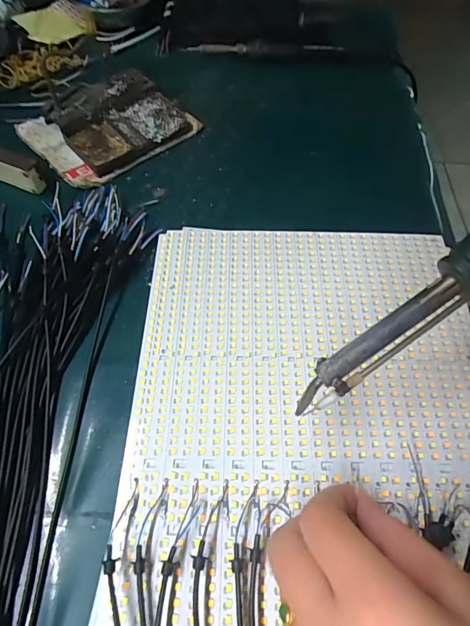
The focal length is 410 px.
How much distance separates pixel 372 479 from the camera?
245 millimetres

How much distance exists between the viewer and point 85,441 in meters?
0.26

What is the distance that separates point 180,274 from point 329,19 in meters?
0.38

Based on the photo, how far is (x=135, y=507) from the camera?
0.24 metres

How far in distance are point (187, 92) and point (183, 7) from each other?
98mm

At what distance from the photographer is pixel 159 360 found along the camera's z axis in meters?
0.29

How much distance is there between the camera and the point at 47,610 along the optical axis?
216mm

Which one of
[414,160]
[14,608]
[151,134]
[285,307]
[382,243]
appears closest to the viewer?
[14,608]

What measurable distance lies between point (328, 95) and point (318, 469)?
403 mm

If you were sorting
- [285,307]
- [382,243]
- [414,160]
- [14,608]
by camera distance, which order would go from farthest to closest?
1. [414,160]
2. [382,243]
3. [285,307]
4. [14,608]

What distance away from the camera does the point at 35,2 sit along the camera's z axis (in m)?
0.54

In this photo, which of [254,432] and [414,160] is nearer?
[254,432]

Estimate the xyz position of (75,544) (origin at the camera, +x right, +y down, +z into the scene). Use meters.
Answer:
(-0.091, 0.132, 0.232)

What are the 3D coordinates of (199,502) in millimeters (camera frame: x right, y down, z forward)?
(-21, 111, 237)

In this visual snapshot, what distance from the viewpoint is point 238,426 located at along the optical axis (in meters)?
0.26

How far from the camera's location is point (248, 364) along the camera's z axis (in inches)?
11.15

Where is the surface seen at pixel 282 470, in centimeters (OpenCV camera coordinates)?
(2.9, 9.6, 24.7)

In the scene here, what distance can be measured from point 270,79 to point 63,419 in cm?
41.7

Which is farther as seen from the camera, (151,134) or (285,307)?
(151,134)

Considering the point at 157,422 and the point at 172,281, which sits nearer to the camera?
the point at 157,422

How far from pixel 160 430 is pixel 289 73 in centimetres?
42.4

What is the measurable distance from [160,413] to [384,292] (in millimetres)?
191

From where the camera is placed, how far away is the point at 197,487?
242mm
